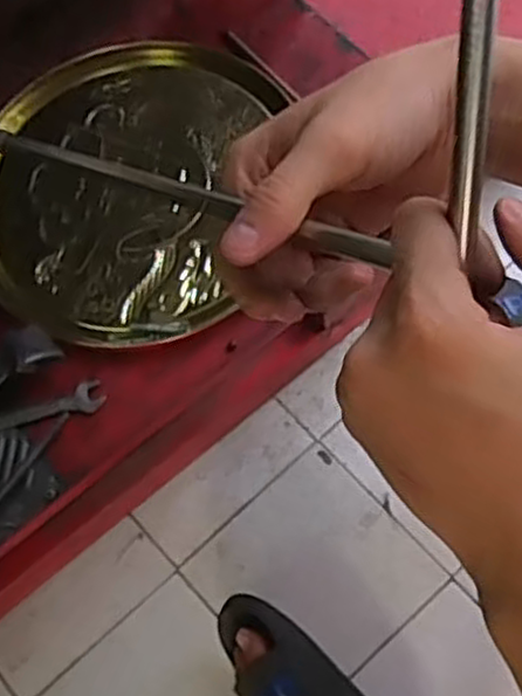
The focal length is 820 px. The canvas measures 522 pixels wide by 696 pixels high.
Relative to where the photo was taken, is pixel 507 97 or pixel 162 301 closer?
pixel 507 97

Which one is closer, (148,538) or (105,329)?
(105,329)

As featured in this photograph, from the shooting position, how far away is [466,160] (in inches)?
9.66

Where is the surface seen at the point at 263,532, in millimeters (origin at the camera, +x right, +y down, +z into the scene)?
(3, 196, 857)

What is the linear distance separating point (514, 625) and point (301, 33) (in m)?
0.56

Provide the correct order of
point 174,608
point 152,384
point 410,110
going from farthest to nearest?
point 174,608 → point 152,384 → point 410,110

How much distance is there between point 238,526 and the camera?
861 millimetres

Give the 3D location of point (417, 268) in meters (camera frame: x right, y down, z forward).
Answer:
(0.046, -0.023, 0.241)

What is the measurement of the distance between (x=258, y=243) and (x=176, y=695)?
639mm

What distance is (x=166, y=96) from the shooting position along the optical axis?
67.3 centimetres

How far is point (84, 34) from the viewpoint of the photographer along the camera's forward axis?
0.70 m

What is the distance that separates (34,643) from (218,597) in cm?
19.5

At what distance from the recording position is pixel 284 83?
659 mm

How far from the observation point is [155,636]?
0.82 m

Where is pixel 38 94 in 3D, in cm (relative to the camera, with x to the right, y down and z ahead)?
(-18.0, -20.5, 68.6)

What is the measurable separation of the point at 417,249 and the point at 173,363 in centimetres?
34.3

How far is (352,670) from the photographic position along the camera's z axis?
0.78 m

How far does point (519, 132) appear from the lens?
1.056 feet

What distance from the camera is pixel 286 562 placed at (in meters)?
0.84

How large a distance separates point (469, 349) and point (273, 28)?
53.5 cm

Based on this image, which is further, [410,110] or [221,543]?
[221,543]

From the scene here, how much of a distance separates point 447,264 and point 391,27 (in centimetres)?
83.4

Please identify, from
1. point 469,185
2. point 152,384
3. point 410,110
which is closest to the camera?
point 469,185
